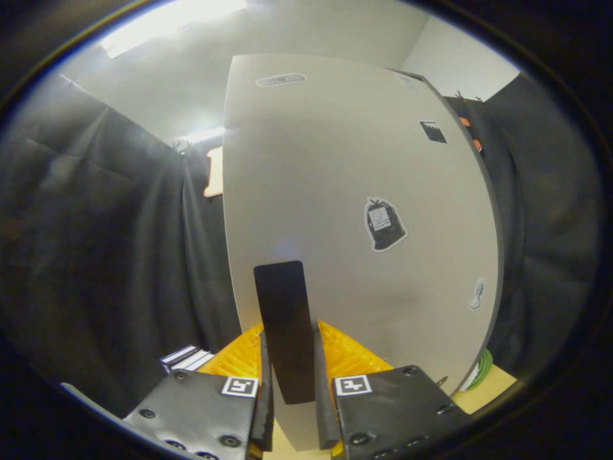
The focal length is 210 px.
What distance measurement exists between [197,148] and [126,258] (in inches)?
28.85

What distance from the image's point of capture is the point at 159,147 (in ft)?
2.319

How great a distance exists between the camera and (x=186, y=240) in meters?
0.753

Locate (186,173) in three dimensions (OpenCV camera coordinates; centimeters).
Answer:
(-56.6, -31.6, 84.5)

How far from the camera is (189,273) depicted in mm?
725

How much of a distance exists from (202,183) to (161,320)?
66.6 centimetres

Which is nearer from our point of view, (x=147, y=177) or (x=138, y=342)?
(x=138, y=342)

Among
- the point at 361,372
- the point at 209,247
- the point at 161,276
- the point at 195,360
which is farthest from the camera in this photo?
the point at 209,247

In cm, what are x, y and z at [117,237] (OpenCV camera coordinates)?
(-60.3, 1.8, 46.4)

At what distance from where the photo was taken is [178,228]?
75.0cm

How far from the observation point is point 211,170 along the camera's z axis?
0.830 metres

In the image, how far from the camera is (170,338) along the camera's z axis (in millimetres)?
541

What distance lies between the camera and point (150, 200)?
0.636 meters

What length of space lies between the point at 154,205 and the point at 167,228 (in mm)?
120

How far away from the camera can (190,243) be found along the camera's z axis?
2.456 feet

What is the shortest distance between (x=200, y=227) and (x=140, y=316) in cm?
46.3

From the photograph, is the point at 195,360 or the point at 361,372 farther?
the point at 195,360

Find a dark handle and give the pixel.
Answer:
(285, 326)
